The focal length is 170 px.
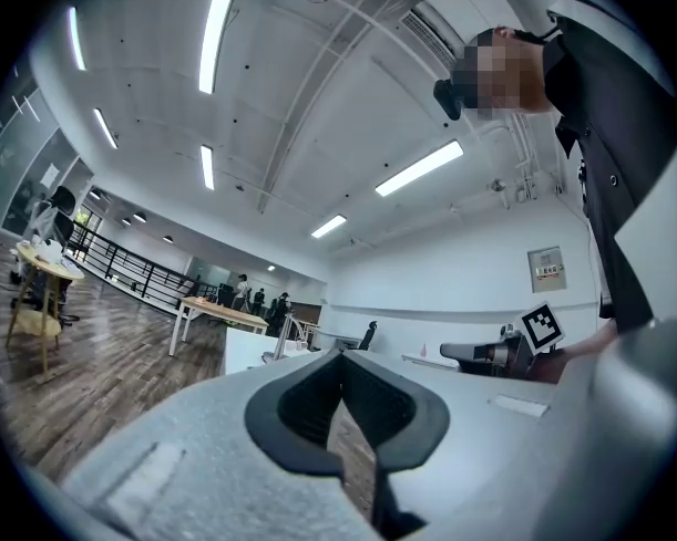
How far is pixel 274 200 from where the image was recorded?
12.441ft

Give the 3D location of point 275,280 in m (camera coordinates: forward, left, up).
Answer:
(5.677, 2.230, -0.356)

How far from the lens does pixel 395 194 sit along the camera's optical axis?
8.894 feet

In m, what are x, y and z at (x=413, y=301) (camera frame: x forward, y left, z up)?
(2.770, -1.326, -0.550)

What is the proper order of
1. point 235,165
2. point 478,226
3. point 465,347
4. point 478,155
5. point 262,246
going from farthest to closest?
point 262,246
point 235,165
point 478,226
point 478,155
point 465,347

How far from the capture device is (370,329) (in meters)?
3.15

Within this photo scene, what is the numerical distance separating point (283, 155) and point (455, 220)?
3.16m

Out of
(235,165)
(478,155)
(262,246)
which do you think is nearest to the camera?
(478,155)

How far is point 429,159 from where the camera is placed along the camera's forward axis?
4.816 ft

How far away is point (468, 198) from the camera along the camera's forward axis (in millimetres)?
2039

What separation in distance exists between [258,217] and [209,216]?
1.30 m

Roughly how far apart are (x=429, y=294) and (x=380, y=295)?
1.10 meters

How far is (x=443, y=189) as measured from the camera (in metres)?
2.24

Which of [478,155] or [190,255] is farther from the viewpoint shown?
[190,255]

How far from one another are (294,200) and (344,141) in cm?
198.5

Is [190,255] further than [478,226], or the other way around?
[190,255]

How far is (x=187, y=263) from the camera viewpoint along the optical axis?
431.9 centimetres

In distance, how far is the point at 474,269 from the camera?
2035mm

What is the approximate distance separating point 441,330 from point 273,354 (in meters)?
2.50

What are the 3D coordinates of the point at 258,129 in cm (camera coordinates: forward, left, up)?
(215.6, 135.7, 238.9)

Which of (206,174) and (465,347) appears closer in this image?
(465,347)

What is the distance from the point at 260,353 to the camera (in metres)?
0.83

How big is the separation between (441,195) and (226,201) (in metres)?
4.95
